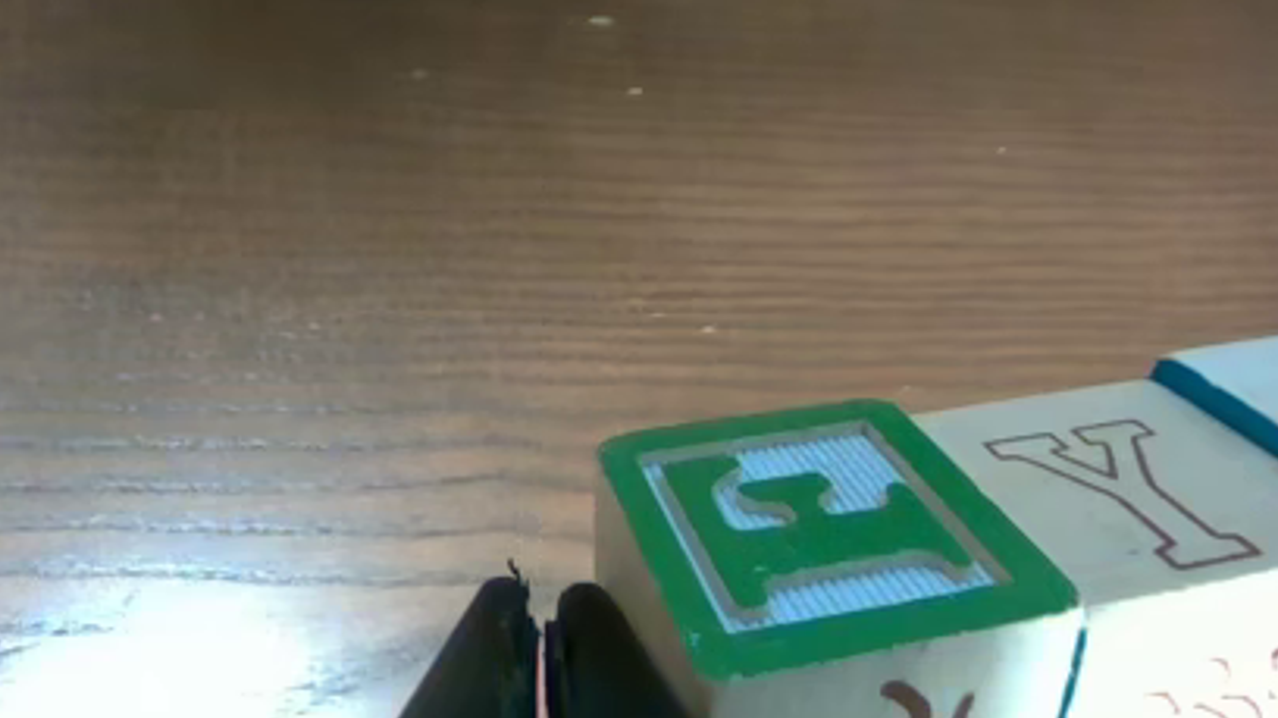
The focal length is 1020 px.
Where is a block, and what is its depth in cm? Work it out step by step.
Pixel: (850, 612)
Edge pixels: (631, 619), (1079, 619)
Span in pixels = 1079 - 631 = 448 px
Real span ≈ 3.6 cm
Distance from the camera = focal length × real span / span in pixels = 1020 × 3.6 / 448 = 8.2 cm
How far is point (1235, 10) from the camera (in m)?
0.30
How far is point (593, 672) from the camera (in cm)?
7.4
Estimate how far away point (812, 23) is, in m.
0.25
